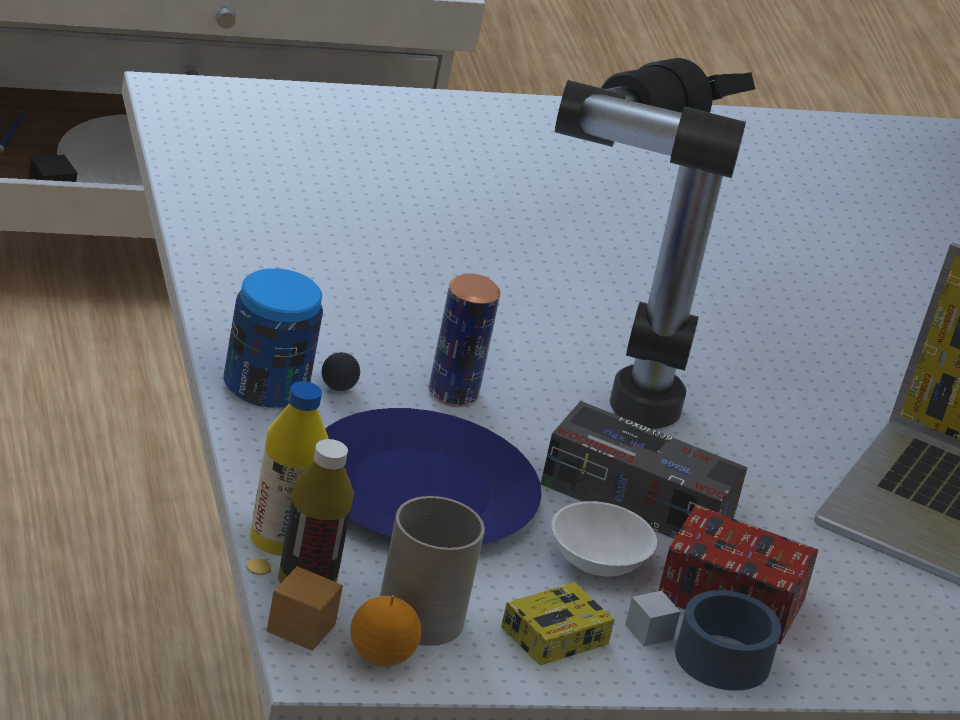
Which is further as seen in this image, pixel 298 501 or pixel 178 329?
pixel 178 329

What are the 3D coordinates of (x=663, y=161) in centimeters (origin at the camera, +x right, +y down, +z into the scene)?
(21.4, -23.2, 428.7)

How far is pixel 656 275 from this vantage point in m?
3.724

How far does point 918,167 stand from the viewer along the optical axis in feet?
14.385

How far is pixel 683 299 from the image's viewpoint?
372.6 cm

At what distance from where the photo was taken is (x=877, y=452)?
3821mm

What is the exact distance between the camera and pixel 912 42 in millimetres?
6041

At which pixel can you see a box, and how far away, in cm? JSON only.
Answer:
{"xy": [557, 623], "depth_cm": 344.2}

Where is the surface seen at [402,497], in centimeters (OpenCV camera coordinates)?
(-7.6, 13.5, 361.6)

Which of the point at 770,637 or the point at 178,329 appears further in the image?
the point at 178,329

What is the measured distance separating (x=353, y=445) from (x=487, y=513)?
0.515 ft

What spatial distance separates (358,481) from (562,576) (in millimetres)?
229

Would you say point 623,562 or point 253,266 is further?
point 253,266

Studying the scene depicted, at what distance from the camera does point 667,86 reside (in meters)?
3.945

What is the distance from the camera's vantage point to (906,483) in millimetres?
3780

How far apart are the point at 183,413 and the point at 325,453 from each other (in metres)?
1.397

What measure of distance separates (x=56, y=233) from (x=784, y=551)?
1.804 metres

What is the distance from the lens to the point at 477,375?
3.760 meters
